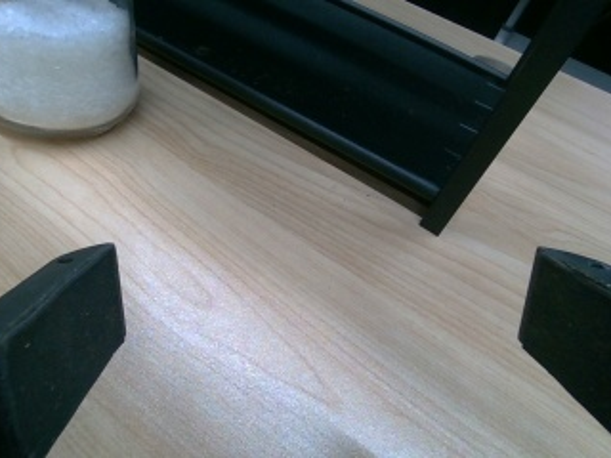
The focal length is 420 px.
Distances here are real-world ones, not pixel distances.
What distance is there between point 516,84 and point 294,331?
0.499ft

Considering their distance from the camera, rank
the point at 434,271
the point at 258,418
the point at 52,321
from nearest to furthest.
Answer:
the point at 52,321 → the point at 258,418 → the point at 434,271

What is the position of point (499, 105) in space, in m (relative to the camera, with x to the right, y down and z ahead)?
(0.093, -0.059, 0.204)

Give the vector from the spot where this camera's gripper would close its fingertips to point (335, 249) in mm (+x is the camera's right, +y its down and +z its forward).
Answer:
(13, 4, 109)

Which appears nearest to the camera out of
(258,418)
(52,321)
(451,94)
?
(52,321)

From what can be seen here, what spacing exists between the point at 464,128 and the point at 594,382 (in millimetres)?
254

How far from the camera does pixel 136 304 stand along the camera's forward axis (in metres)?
0.176

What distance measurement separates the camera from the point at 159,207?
21.2 cm

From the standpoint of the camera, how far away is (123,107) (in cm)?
23.5

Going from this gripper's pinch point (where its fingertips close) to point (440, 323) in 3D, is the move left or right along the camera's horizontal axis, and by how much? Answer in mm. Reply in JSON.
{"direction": "right", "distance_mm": 63}

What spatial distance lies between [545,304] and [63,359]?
9.5 cm

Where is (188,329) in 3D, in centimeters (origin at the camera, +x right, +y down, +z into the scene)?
(-5.0, 4.3, 17.4)

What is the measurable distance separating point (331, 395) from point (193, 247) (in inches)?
3.69

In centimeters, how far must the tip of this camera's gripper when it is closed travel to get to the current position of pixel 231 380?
8.2

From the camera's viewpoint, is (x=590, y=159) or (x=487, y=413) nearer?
(x=487, y=413)

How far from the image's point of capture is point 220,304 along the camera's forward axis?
0.607 feet

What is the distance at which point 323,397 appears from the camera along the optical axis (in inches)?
6.66

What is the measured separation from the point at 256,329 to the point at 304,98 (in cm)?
17.0

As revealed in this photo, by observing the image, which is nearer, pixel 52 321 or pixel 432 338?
pixel 52 321

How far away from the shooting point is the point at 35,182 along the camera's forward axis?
204 mm

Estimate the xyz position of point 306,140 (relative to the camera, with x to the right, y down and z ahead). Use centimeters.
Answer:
(0.0, -5.9, 27.6)

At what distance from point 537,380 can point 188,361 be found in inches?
6.32

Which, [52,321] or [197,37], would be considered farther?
[197,37]

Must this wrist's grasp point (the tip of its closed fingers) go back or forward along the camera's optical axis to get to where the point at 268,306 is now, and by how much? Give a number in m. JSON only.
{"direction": "forward", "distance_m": 0.078}

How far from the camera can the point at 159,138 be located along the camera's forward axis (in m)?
0.246

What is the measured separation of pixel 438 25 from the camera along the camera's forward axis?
1.544ft

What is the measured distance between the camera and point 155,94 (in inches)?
10.72
